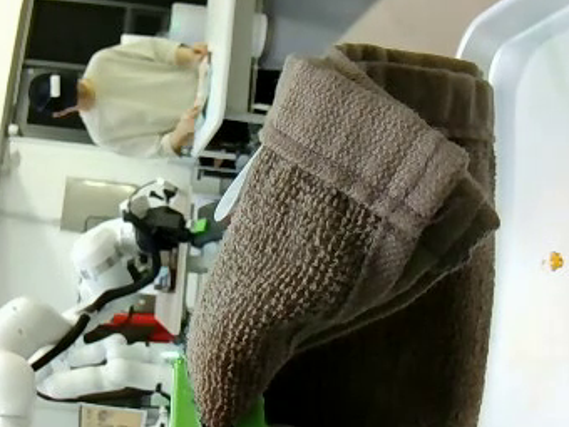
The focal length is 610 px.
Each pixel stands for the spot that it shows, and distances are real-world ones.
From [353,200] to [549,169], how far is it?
31.8 cm

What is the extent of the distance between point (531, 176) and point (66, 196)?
18.442 feet

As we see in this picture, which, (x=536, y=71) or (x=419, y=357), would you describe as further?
(x=536, y=71)

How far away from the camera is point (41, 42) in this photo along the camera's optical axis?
5.448 meters

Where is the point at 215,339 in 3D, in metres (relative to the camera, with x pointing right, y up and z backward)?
(-0.013, -0.024, -0.114)

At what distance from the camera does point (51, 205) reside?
5.526 metres

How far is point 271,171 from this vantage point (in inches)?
4.47

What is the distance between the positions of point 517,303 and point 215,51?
1799 millimetres

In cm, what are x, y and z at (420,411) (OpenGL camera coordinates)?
(3.5, -4.8, -14.5)

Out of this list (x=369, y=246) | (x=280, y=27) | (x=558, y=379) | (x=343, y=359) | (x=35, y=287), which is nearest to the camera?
(x=369, y=246)

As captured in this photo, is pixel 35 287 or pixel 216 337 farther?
pixel 35 287

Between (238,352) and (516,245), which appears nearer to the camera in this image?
(238,352)

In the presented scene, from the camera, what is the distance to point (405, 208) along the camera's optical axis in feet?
0.354

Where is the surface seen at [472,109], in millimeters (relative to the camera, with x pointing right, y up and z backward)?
(43, 23, -133)

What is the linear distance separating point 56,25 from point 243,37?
4318 millimetres

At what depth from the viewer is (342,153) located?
0.361 ft

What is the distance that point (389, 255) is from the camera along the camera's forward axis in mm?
110

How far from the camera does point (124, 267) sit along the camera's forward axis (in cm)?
121.8

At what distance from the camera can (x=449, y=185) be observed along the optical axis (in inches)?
4.22

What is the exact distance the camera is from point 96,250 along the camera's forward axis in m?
1.201

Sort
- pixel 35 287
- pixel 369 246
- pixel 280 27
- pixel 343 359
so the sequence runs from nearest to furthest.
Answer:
pixel 369 246 < pixel 343 359 < pixel 280 27 < pixel 35 287

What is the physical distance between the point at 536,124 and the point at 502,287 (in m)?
0.115
